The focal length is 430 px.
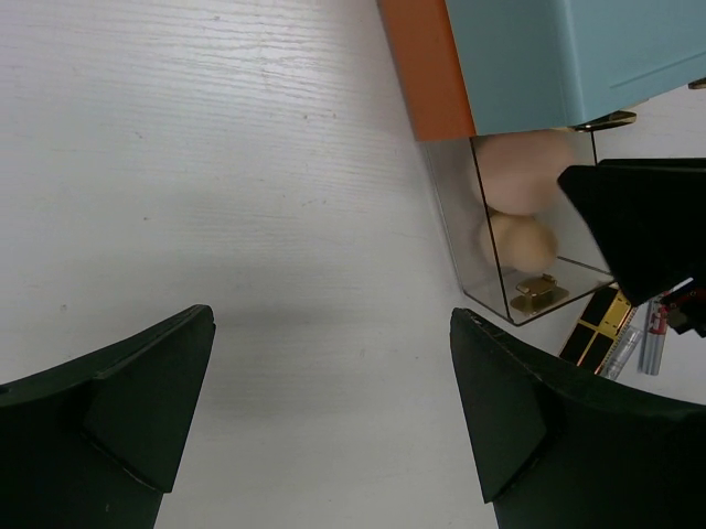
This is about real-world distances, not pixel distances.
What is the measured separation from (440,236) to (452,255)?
0.71 inches

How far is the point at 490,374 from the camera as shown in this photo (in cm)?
10.7

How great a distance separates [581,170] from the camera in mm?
221

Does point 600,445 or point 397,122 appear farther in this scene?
point 397,122

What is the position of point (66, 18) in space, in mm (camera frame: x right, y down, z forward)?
(-150, -135, 231)

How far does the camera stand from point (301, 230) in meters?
0.29

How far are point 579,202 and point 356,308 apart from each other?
0.511ft

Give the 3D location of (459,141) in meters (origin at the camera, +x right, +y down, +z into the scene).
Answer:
(0.066, -0.073, 0.249)

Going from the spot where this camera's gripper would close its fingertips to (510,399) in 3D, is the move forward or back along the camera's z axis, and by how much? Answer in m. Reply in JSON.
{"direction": "back", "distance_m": 0.055}

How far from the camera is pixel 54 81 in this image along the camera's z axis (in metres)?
0.24

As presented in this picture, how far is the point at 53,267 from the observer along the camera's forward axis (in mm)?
257

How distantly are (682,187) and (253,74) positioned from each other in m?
0.23

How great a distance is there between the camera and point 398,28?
25.1cm

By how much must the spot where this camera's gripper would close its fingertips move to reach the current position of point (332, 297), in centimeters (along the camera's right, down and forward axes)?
(-0.3, 0.3, 15.4)

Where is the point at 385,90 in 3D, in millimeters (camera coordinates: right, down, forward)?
(26, -115, 280)

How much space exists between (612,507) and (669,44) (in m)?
0.17

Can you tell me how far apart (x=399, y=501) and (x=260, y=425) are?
0.465 ft

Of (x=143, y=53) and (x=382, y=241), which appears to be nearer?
(x=143, y=53)

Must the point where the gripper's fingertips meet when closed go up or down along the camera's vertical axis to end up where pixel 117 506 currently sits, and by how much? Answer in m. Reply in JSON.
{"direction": "down", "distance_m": 0.033}

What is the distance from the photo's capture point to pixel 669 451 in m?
0.05

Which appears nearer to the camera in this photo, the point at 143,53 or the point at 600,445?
the point at 600,445

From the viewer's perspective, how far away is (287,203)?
282mm

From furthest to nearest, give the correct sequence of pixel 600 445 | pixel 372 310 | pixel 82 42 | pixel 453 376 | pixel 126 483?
pixel 453 376
pixel 372 310
pixel 82 42
pixel 126 483
pixel 600 445

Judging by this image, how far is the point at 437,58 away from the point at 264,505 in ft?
1.08

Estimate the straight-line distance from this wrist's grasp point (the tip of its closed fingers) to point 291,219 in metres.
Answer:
0.15

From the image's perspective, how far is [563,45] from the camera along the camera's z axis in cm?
14.7

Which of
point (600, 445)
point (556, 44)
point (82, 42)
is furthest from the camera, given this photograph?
point (82, 42)
